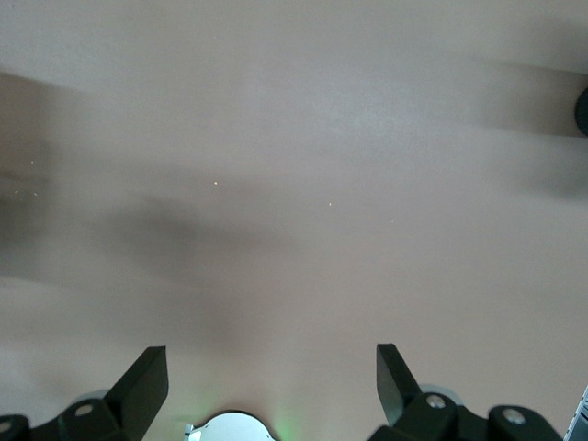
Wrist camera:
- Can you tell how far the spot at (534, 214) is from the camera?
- ~616 millimetres
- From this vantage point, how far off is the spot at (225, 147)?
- ~595 millimetres
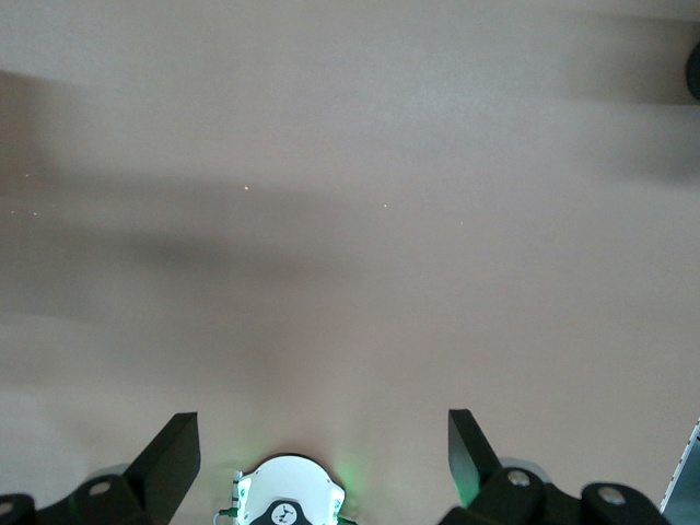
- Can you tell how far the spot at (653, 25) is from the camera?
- ~530 millimetres
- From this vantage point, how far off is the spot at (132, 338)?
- ~678 millimetres
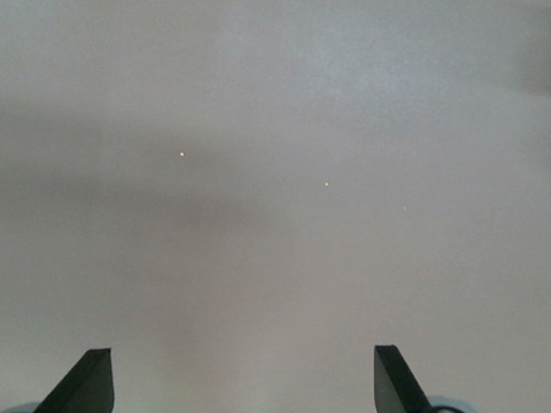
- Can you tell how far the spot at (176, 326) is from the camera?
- ~663 millimetres
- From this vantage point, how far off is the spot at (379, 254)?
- ~630 millimetres
